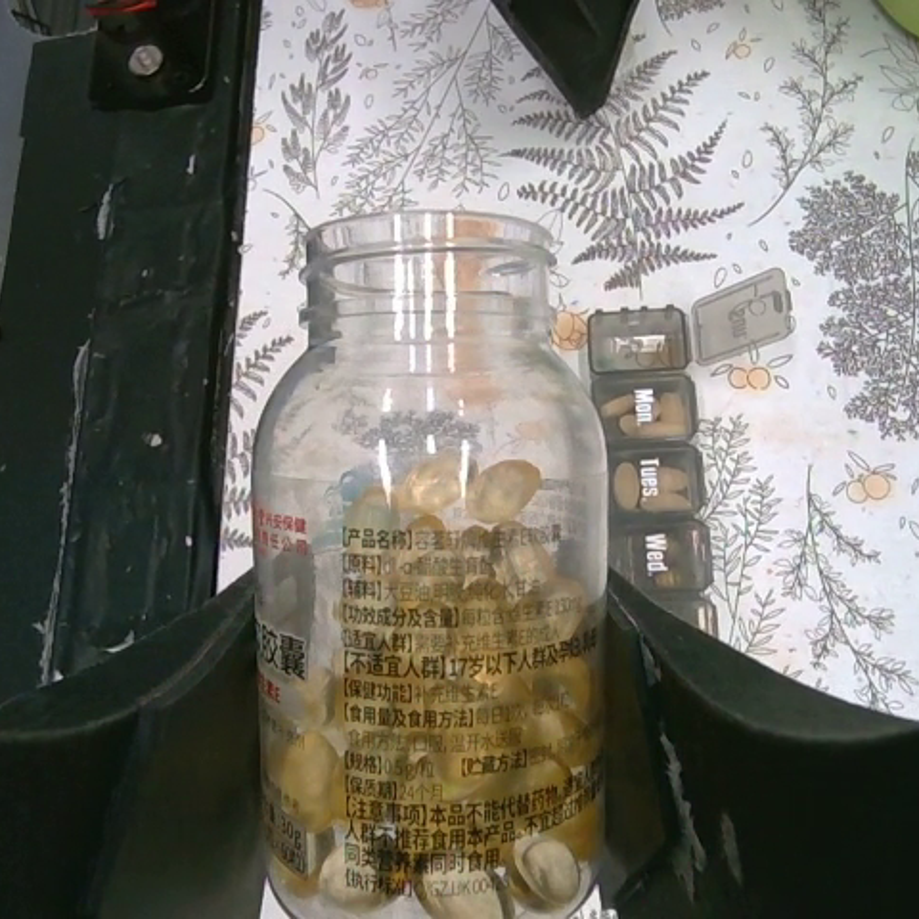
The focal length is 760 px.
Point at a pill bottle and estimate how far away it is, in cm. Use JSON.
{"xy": [431, 470], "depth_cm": 9.2}
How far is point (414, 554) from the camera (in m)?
0.090
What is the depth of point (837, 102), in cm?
33.2
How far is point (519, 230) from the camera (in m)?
0.097
